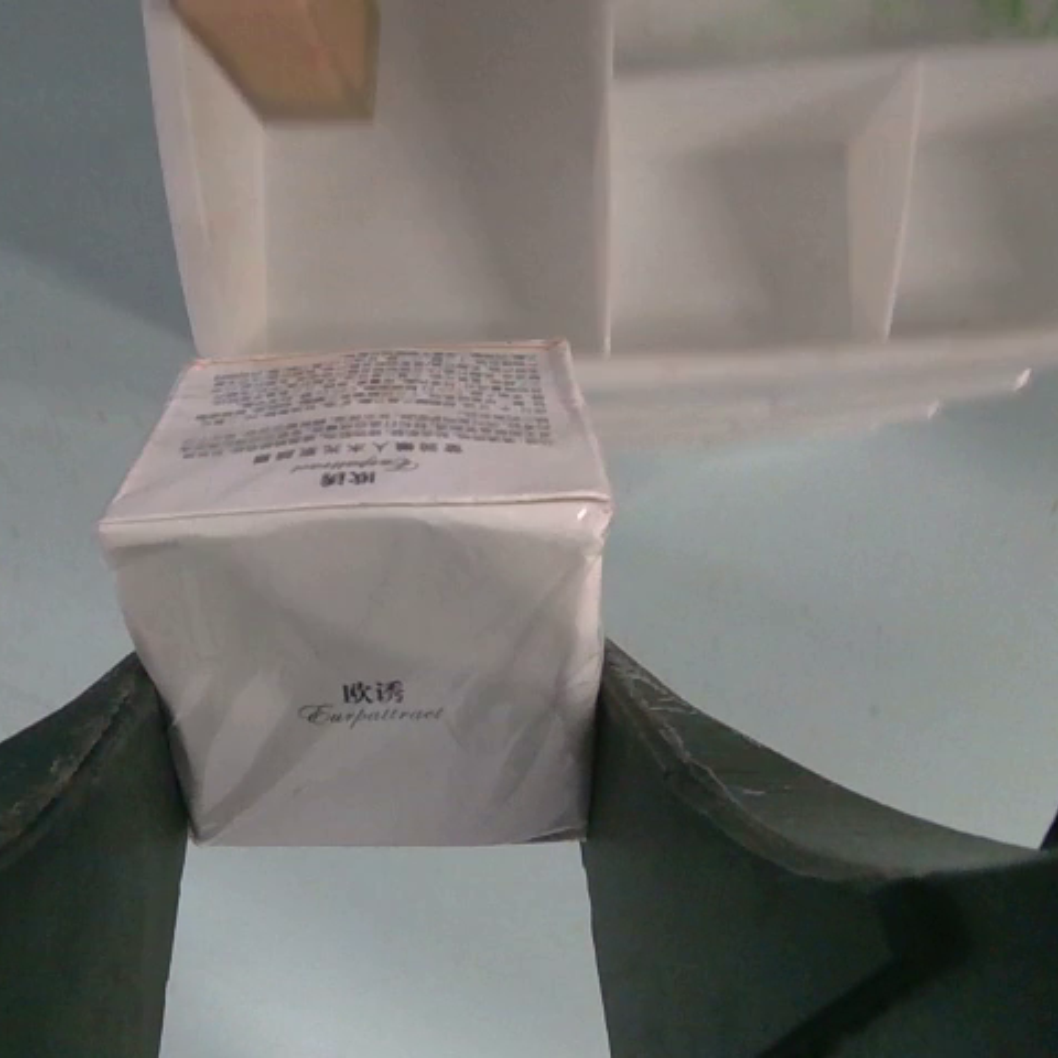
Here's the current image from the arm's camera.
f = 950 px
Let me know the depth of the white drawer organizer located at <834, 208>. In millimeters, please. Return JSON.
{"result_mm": 230}
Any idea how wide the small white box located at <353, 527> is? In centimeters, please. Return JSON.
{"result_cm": 5.5}
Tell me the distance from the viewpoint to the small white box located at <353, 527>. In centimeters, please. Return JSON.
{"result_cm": 10.3}
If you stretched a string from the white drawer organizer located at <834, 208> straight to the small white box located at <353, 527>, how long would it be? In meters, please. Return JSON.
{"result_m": 0.187}
